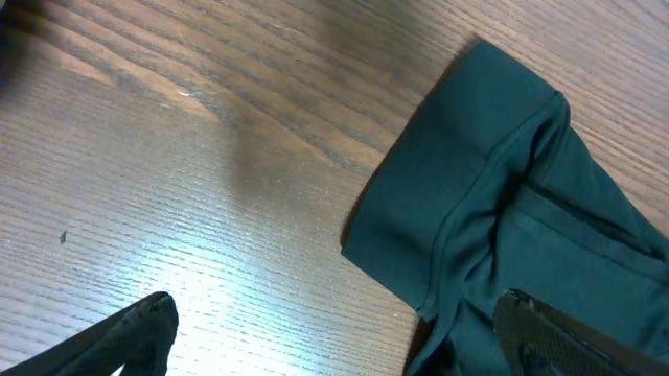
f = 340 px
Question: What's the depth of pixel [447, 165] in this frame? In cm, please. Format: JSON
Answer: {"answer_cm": 23.5}

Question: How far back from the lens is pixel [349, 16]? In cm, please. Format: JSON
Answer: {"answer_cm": 21.7}

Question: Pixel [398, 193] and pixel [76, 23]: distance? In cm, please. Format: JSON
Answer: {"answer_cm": 21.1}

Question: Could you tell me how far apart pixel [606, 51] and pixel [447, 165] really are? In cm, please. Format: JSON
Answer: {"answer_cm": 16.4}

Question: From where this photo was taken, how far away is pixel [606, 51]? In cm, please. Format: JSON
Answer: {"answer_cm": 26.2}

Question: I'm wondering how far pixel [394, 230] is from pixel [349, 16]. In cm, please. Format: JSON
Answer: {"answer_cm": 14.3}

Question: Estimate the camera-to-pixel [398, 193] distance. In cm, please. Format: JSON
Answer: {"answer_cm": 22.8}

